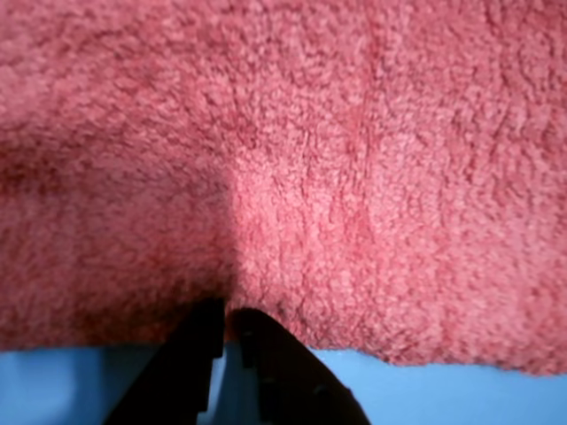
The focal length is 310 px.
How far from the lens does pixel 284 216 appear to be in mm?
68

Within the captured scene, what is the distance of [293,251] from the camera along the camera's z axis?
6.8cm

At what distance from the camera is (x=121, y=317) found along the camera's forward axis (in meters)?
0.07

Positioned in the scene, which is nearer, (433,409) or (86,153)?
(86,153)

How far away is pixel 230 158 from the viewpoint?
6.5 cm

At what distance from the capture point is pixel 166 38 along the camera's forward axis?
5.2 cm

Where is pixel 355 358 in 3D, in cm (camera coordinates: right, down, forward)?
(2.5, 3.2, 7.9)

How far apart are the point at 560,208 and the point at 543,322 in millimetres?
26

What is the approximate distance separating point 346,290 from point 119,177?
5.4 centimetres

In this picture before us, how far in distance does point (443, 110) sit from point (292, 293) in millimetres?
49

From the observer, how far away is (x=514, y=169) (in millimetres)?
66

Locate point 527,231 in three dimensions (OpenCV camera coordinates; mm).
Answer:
(60, 0, 69)

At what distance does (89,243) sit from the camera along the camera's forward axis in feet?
0.22

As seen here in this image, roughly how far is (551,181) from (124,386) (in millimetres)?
111

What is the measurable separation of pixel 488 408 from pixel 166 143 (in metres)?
0.11

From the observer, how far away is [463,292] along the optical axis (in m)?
0.07

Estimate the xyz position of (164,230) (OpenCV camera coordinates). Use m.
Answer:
(-0.020, 0.000, 0.066)

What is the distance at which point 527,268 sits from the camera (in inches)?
2.68

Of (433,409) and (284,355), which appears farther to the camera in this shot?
(433,409)

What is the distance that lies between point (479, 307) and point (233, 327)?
0.06 meters
